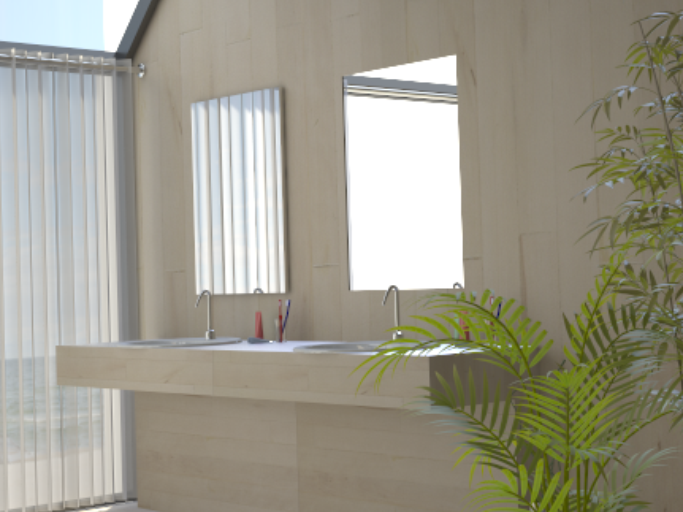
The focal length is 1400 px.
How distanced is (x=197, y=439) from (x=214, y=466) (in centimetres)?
17

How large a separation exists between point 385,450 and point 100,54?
2.62 metres

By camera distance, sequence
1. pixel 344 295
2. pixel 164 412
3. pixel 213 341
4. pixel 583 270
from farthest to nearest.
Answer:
pixel 164 412
pixel 213 341
pixel 344 295
pixel 583 270

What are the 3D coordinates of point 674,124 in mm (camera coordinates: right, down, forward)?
(1064, -420, 4413)

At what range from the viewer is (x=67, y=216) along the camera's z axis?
21.4 ft

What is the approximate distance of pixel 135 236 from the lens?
264 inches

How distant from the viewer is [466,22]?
5.12 meters

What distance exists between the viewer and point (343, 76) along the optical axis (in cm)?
566

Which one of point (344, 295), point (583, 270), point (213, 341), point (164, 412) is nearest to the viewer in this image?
point (583, 270)

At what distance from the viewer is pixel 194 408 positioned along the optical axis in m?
6.26

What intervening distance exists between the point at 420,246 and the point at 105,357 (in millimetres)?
1556

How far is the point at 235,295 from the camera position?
6.24 meters

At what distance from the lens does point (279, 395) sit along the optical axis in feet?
16.8

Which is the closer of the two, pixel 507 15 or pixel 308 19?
pixel 507 15

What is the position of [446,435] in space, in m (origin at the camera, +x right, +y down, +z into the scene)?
(0.38, 0.64, 5.04)

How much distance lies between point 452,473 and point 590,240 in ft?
3.27

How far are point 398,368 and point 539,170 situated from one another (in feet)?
2.83

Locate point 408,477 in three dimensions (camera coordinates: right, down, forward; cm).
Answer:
(25, 82, 520)

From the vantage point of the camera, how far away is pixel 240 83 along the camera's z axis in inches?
244

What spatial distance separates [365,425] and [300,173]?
1.14m

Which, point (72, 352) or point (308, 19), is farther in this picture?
point (72, 352)

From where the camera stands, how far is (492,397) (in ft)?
15.5

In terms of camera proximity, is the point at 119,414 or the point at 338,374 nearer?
the point at 338,374
